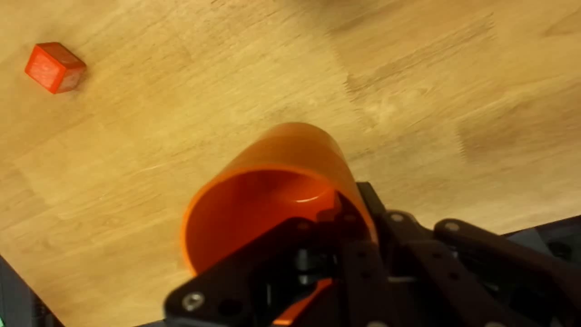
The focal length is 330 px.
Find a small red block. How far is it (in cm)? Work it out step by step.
Position in the image: (55, 68)
Edges: (41, 84), (68, 50)
Apparent span = √((68 − 41)² + (84 − 50)²) = 43 px
Real span ≈ 4.5 cm
Distance = focal length × real span ÷ apparent span = 330 × 4.5 ÷ 43 = 34.5 cm
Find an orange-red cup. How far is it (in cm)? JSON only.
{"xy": [281, 182], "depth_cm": 22.1}
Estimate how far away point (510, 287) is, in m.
0.103
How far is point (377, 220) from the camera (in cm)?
13.0
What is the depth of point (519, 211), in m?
0.350
